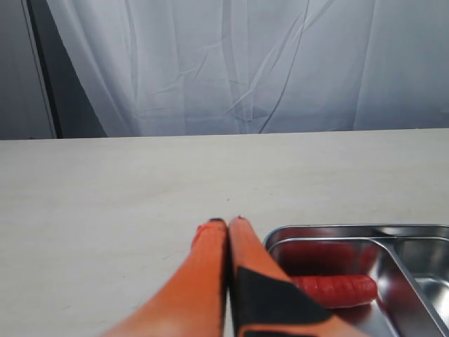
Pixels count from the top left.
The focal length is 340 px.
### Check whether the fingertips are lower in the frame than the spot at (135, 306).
no

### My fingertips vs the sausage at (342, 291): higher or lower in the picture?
higher

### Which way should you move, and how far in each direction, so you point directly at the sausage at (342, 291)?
11 cm right, 16 cm down

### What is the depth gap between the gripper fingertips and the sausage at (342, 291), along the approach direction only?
15 cm

